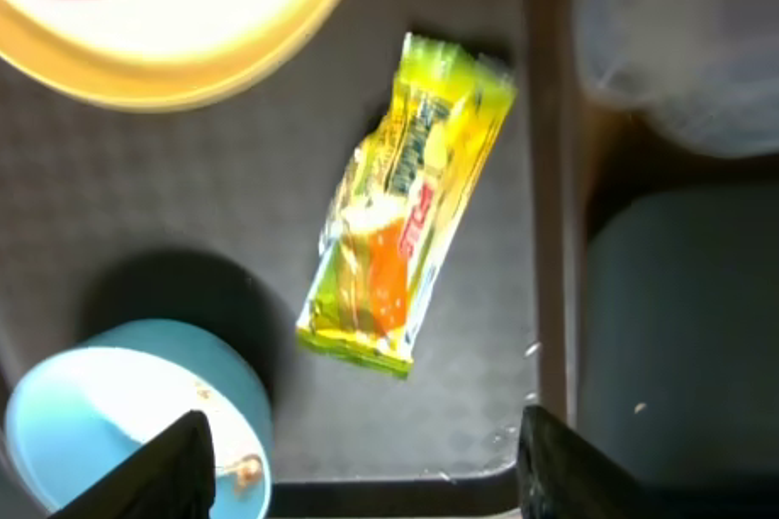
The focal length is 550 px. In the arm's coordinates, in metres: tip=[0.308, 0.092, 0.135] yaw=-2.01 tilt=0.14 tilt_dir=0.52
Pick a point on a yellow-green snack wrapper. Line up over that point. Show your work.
Yellow-green snack wrapper: at (403, 250)
Going straight down, the gripper lands at: (396, 230)
Error right in the picture ~ 0.003 m
Error up in the picture ~ -0.009 m
Picture right, in the arm's axes = (cos(yaw), sin(yaw)) = (cos(-2.01), sin(-2.01)) = (-0.425, -0.905)
Picture up, in the arm's axes = (-sin(yaw), cos(yaw)) = (0.905, -0.425)
Move = error right * picture right + error up * picture up = 0.003 * (-0.425, -0.905) + (-0.009) * (0.905, -0.425) = (-0.009, 0.001) m
Target = tip + move = (0.308, 0.092) + (-0.009, 0.001) = (0.299, 0.093) m
Length of the move = sqrt((-0.009)**2 + 0.001**2) = 0.009 m
Lined up already (within 0.02 m)? 0.009 < 0.02, so yes
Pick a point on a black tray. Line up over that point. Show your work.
Black tray: at (744, 341)
Going straight down, the gripper lands at: (396, 230)
Error right in the picture ~ 0.146 m
Error up in the picture ~ -0.044 m
Picture right, in the arm's axes = (cos(yaw), sin(yaw)) = (cos(-2.01), sin(-2.01)) = (-0.425, -0.905)
Picture up, in the arm's axes = (-sin(yaw), cos(yaw)) = (0.905, -0.425)
Move = error right * picture right + error up * picture up = 0.146 * (-0.425, -0.905) + (-0.044) * (0.905, -0.425) = (-0.102, -0.113) m
Target = tip + move = (0.308, 0.092) + (-0.102, -0.113) = (0.206, -0.021) m
Length of the move = sqrt((-0.102)**2 + (-0.113)**2) = 0.152 m
Lined up already (within 0.02 m)? 0.152 >= 0.02, so no
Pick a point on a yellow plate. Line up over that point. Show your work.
Yellow plate: at (141, 36)
Going straight down, the gripper lands at: (396, 230)
Error right in the picture ~ -0.100 m
Error up in the picture ~ 0.072 m
Picture right, in the arm's axes = (cos(yaw), sin(yaw)) = (cos(-2.01), sin(-2.01)) = (-0.425, -0.905)
Picture up, in the arm's axes = (-sin(yaw), cos(yaw)) = (0.905, -0.425)
Move = error right * picture right + error up * picture up = -0.100 * (-0.425, -0.905) + 0.072 * (0.905, -0.425) = (0.108, 0.060) m
Target = tip + move = (0.308, 0.092) + (0.108, 0.060) = (0.416, 0.152) m
Length of the move = sqrt(0.108**2 + 0.060**2) = 0.124 m
Lined up already (within 0.02 m)? 0.124 >= 0.02, so no
